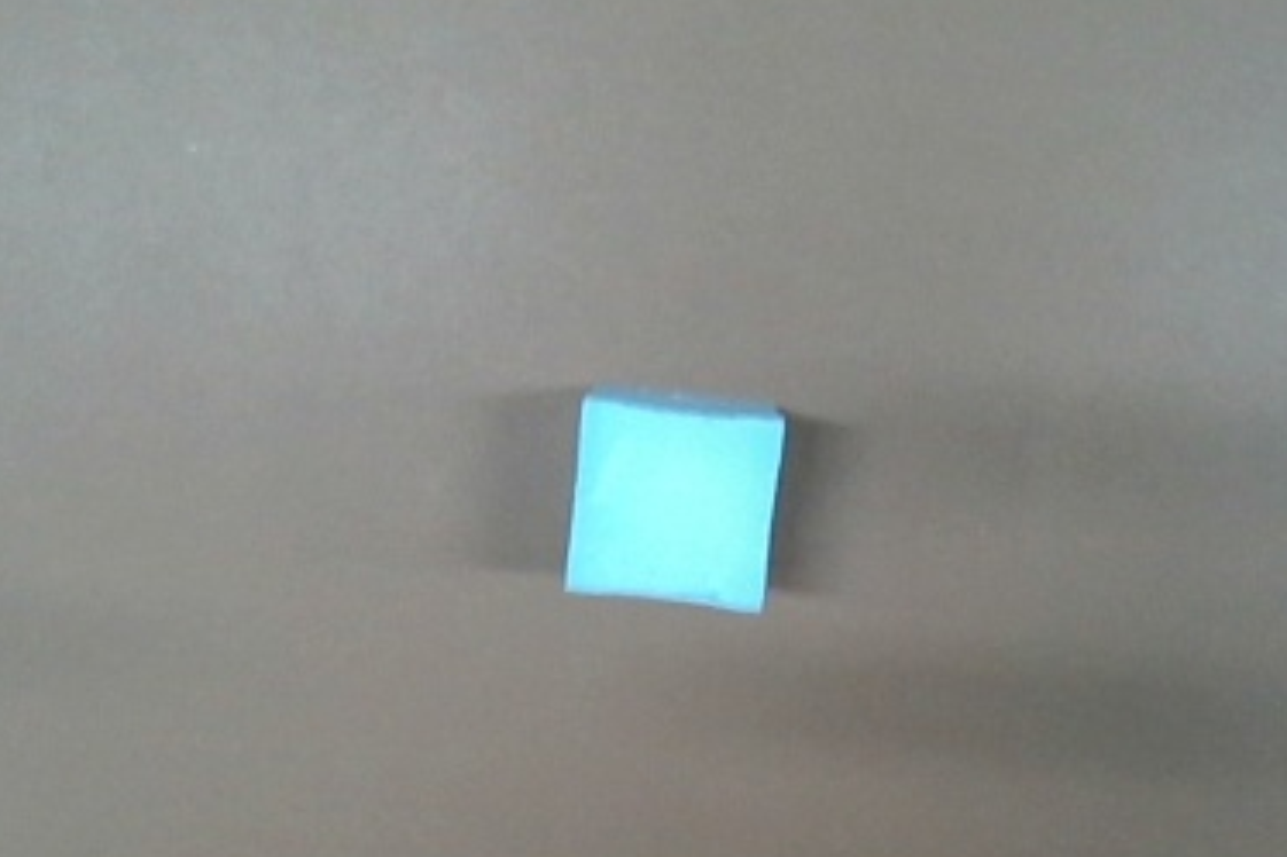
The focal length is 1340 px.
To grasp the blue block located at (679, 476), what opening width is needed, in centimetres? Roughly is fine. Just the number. 6
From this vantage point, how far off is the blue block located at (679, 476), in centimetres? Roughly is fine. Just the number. 40
